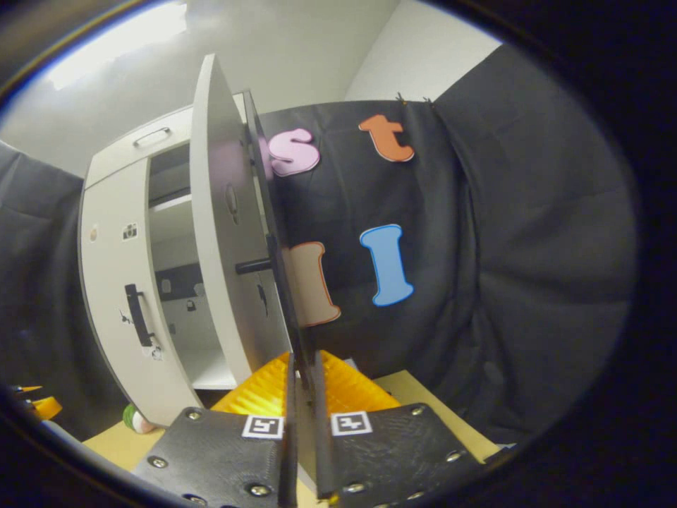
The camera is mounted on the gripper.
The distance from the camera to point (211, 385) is 0.351 metres.
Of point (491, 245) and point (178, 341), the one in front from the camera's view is point (178, 341).
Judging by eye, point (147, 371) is 0.288 metres from the camera.
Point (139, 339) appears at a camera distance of 0.270 metres.
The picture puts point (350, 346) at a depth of 0.760 metres.
